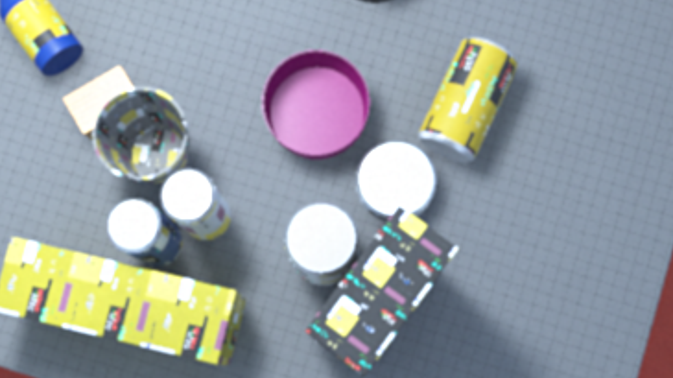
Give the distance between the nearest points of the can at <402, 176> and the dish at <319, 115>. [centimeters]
1.9
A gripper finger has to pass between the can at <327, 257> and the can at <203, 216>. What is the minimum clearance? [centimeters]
7.1
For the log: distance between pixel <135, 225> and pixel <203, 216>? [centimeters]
6.6
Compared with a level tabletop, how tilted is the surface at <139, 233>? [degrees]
1
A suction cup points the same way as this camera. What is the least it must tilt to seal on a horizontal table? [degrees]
10
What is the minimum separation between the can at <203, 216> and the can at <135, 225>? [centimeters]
0.7
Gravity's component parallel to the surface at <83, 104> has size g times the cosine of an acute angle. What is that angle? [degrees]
90
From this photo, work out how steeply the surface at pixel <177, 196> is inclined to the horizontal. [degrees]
0
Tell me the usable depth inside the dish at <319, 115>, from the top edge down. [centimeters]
4.5
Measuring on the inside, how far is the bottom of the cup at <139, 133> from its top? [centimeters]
10.4
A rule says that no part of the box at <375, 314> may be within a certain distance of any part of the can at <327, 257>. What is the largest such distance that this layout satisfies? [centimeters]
1.0
